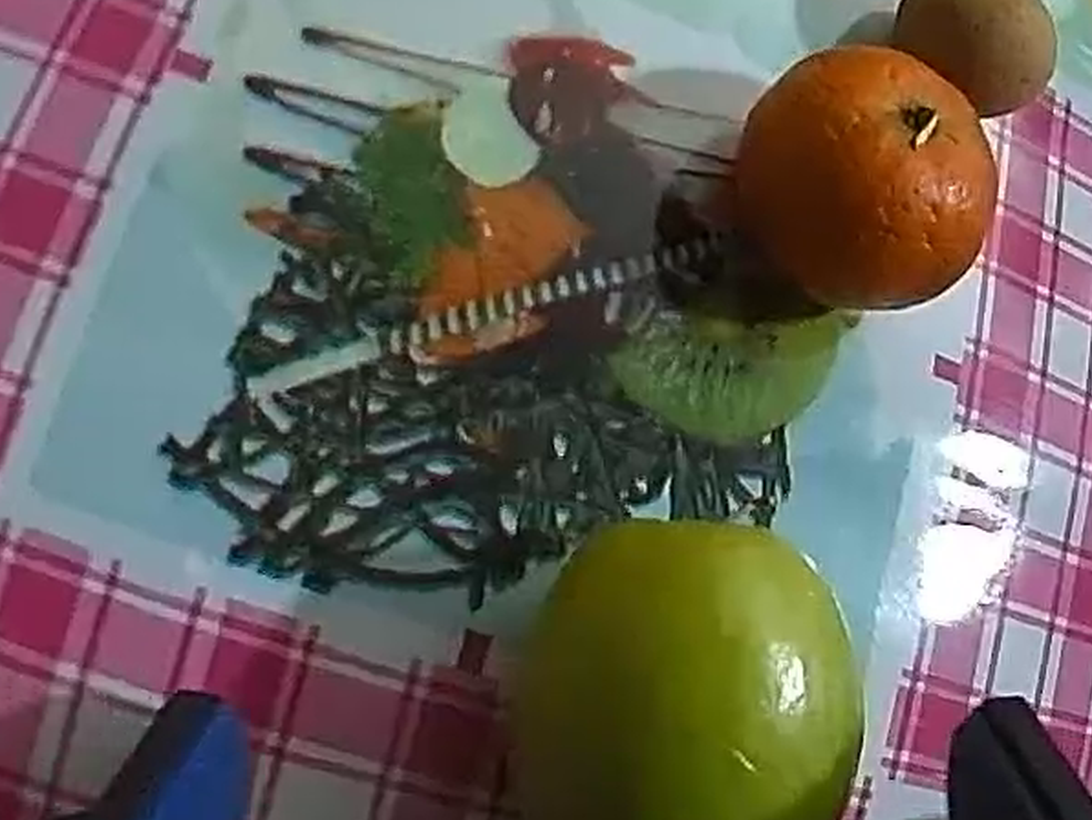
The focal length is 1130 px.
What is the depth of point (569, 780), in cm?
10.8
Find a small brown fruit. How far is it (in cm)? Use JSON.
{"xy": [977, 33], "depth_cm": 15.9}
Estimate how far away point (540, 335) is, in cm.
14.5
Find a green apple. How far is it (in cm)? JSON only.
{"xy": [694, 734], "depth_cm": 10.6}
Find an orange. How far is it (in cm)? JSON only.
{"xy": [867, 176], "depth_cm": 13.5}
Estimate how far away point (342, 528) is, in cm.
13.2
